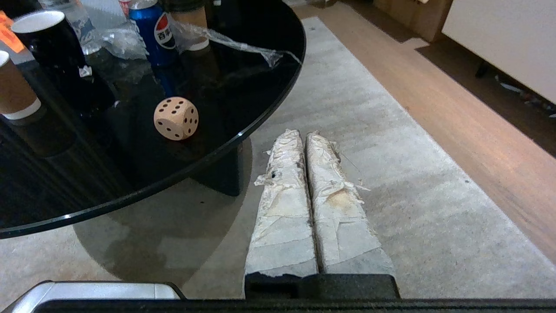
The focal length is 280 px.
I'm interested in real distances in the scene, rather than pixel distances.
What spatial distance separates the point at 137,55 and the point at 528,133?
1.26 metres

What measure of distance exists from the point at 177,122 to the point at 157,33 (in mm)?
240

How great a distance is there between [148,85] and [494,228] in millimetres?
931

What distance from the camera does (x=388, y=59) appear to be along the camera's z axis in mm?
1331

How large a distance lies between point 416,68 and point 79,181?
4.407 feet

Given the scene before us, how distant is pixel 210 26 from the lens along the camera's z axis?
2.274 ft

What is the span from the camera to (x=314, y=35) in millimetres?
1503

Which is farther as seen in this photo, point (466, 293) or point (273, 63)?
point (466, 293)

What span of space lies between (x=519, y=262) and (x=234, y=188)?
0.77m

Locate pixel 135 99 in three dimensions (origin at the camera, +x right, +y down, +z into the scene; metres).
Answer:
(-0.261, -0.107, 0.512)

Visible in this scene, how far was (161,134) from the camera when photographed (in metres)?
0.45

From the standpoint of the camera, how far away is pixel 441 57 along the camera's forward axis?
1313 mm

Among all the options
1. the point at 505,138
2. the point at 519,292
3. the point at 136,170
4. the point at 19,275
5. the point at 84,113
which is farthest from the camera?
the point at 505,138

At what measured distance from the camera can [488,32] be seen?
1060mm

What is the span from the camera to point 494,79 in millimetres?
1183

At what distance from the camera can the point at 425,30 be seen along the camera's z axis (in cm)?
139.6

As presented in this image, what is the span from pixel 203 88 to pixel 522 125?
1139 millimetres

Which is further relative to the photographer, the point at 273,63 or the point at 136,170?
the point at 273,63

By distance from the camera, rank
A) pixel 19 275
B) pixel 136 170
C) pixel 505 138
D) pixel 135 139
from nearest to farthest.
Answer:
pixel 136 170 < pixel 135 139 < pixel 19 275 < pixel 505 138

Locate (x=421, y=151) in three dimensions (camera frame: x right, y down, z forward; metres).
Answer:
(0.490, -0.024, 0.951)

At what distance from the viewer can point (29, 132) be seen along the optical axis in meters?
0.47

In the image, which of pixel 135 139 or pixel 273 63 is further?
pixel 273 63

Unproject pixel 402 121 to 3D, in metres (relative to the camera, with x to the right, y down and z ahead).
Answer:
(0.468, -0.136, 1.048)
